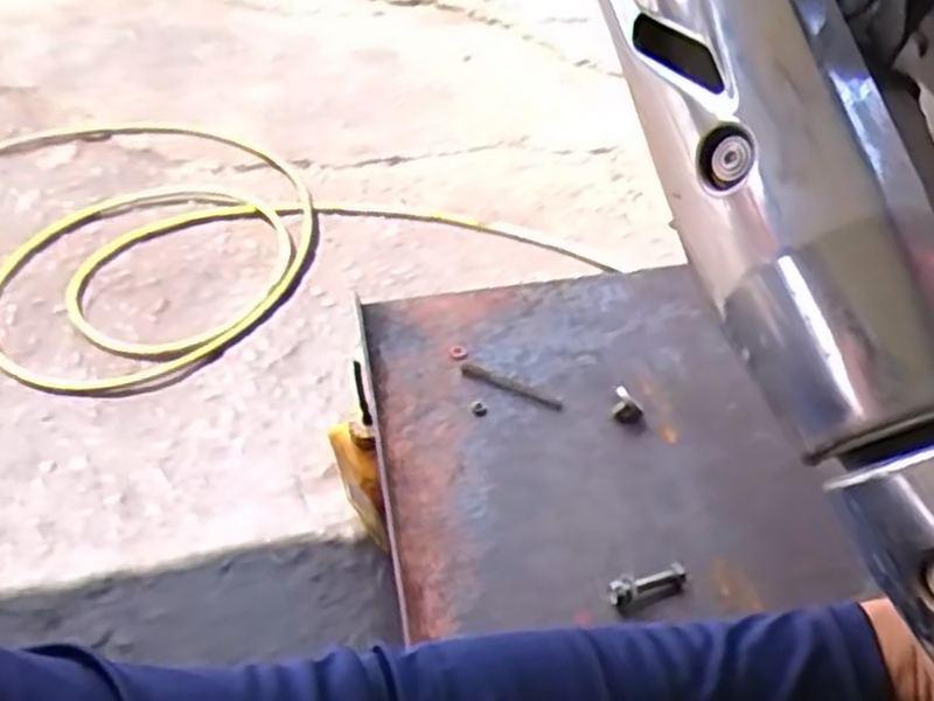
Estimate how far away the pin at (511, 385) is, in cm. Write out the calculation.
Endpoints: (459, 365), (562, 405)
Actual span: about 8.4 cm
Apparent span = sqrt((562 - 459)^2 + (405 - 365)^2) = 110 px
Focal length: about 890 px
Depth = focal length * actual span / apparent span = 890 * 8.4 / 110 = 68.0 cm
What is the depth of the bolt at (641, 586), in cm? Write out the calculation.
Endpoints: (608, 596), (686, 572)
Actual span: about 5.1 cm
Apparent span = sqrt((686 - 608)^2 + (596 - 572)^2) = 82 px
Depth = focal length * actual span / apparent span = 890 * 5.1 / 82 = 55.4 cm
